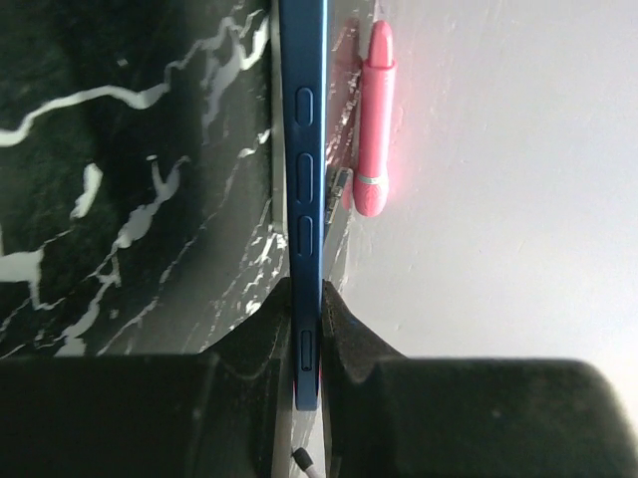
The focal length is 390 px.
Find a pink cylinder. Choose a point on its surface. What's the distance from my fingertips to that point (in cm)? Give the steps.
Where the fingertips would meet: pixel (306, 289), depth ≈ 14.9 cm
Pink cylinder: pixel (374, 119), depth ≈ 40.0 cm
Forward = object depth − fingertip depth = 40.0 − 14.9 = 25.1 cm
Right of the fingertips ≈ 6.6 cm
Down from the fingertips ≈ -14.4 cm
Distance = √(forward² + right² + down²) = √(25.1² + 6.6² + (-14.4)²) = 29.7 cm
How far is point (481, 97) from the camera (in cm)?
40.9
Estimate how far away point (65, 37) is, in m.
0.068
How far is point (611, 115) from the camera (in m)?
0.385
